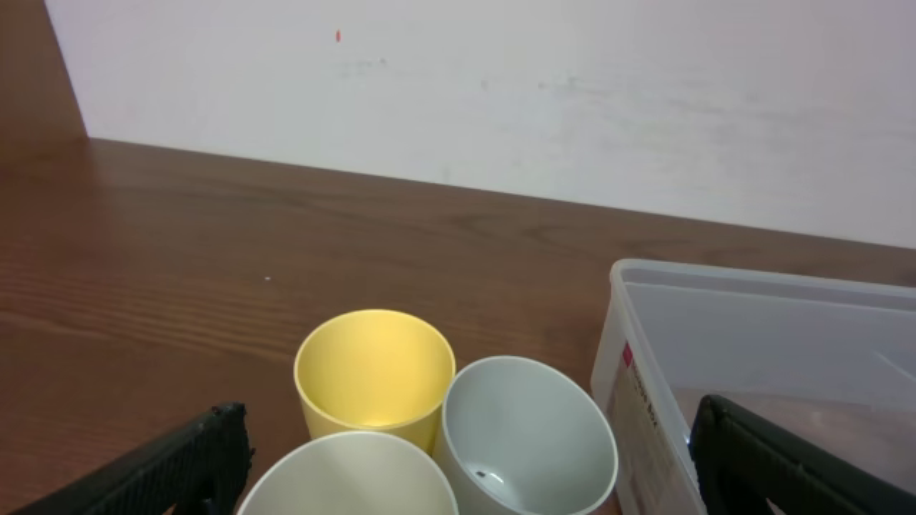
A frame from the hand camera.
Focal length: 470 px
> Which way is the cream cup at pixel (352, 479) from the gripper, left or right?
left
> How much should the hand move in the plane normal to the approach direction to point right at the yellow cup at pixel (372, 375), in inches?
2.0 to the left and 4.1 down
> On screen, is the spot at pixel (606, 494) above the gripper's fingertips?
No.
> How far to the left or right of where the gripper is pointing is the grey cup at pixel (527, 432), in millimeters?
36 to the right
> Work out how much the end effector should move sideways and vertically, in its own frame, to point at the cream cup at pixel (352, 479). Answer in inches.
1.7 to the left and 3.7 down
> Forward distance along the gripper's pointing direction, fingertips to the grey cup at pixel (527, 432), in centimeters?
11.0
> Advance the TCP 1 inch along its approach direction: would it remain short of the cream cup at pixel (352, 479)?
Yes.
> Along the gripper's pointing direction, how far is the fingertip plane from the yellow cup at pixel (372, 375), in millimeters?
138
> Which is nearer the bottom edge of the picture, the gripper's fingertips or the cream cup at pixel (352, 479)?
The cream cup at pixel (352, 479).
